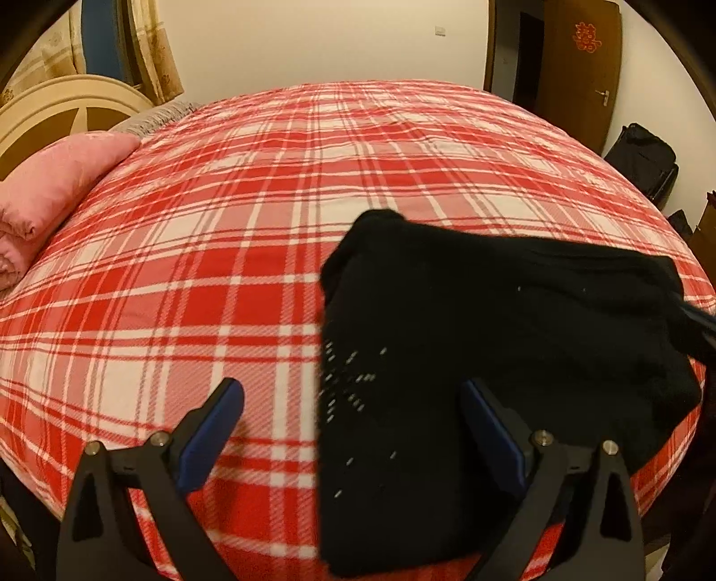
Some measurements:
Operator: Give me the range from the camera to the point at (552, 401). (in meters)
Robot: 0.107 m
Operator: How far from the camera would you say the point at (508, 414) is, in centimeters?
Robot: 8.2 cm
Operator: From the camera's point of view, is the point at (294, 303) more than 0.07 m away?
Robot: Yes
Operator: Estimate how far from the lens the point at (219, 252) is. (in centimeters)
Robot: 18.6 cm
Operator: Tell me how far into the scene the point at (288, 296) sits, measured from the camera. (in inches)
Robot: 6.4 in
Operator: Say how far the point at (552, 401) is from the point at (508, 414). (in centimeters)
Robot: 5.5 cm
